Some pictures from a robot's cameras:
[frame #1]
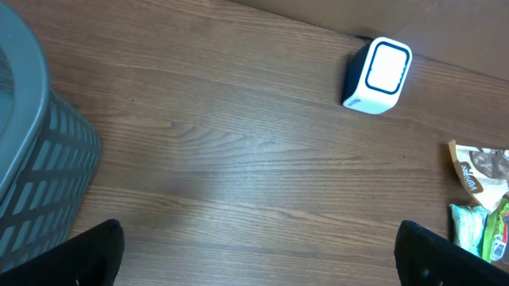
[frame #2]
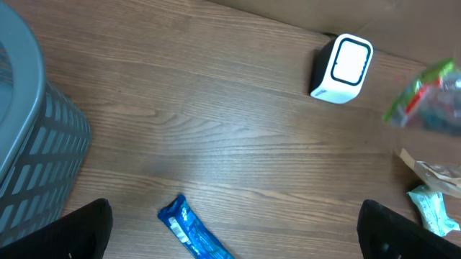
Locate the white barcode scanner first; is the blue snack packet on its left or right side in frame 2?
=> left
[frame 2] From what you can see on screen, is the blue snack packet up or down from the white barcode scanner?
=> down
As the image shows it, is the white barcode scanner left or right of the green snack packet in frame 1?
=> left
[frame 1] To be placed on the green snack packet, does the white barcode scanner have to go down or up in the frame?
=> down
